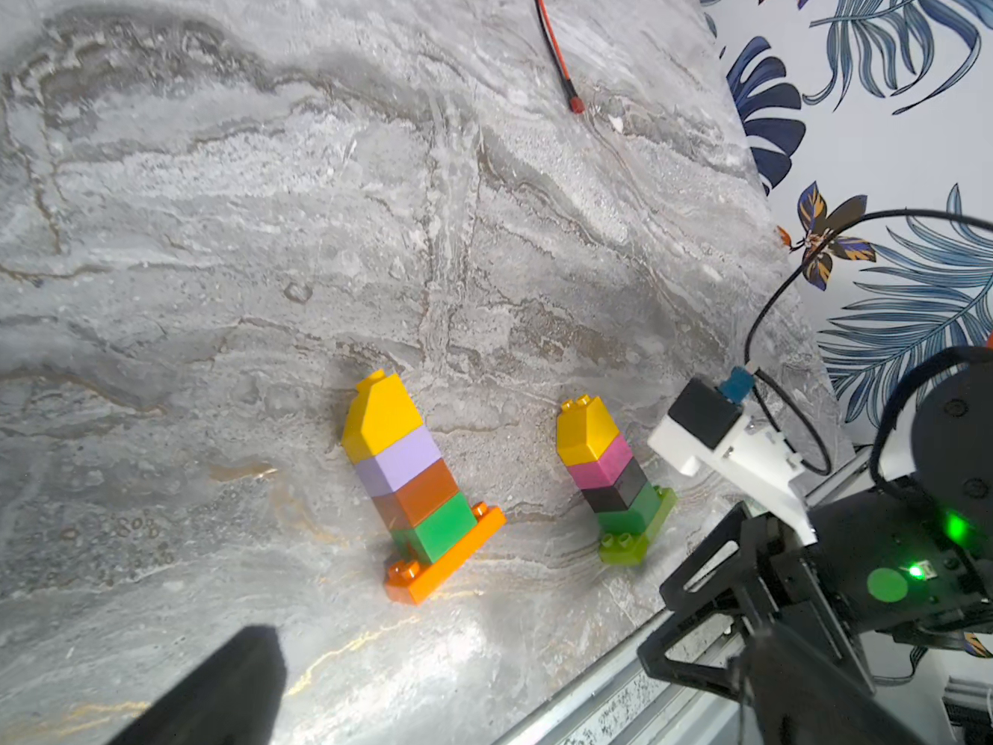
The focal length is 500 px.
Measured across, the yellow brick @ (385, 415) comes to 3.8 cm.
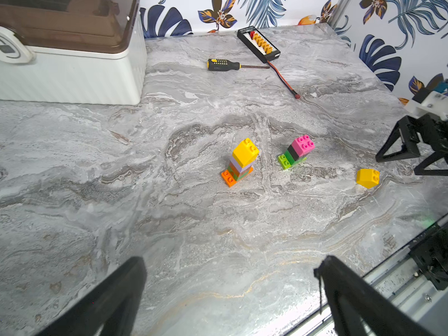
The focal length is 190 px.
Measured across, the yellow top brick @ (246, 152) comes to 4.0 cm.
